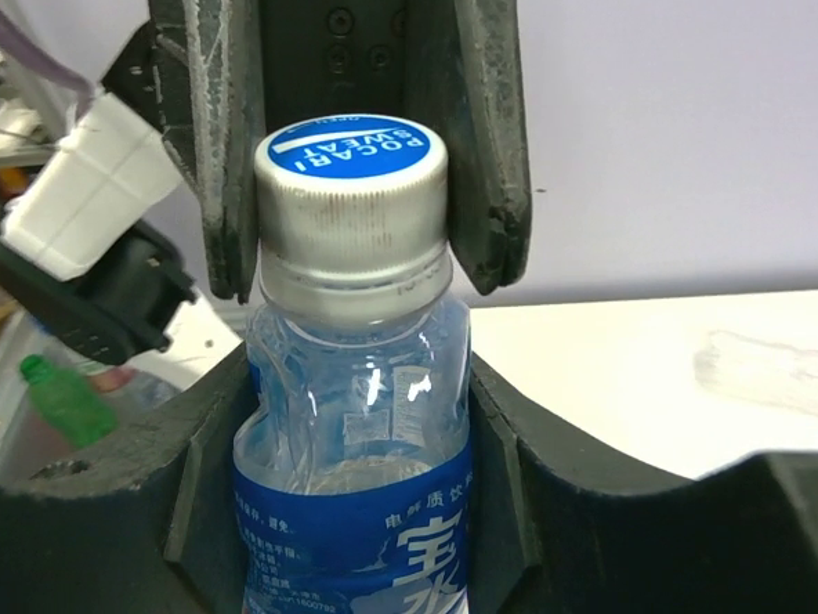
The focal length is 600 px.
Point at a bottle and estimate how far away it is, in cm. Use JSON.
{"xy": [351, 448], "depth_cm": 9.3}
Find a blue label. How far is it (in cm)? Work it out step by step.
Position in the image: (339, 147)
Edge pixels: (268, 147), (430, 147)
Span in the image = 430 - 268 = 162 px
Real span ≈ 2.4 cm
Distance = focal length · real span / span in the image = 600 · 2.4 / 162 = 8.9 cm
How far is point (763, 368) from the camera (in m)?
0.701
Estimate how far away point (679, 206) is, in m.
0.686
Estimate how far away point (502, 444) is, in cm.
9.0
